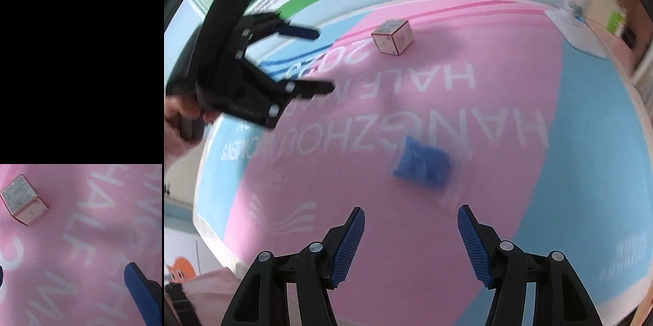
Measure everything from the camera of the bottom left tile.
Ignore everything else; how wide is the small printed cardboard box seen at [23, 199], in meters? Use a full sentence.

Side to side, the width of the small printed cardboard box seen at [23, 199] is about 0.039 m.

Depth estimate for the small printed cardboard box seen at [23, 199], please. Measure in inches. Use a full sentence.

The distance from the camera to the small printed cardboard box seen at [23, 199] is 7.1 in.

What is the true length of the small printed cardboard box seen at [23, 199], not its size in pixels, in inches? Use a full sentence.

Based on the photo, the length of the small printed cardboard box seen at [23, 199] is estimated at 2.3 in.

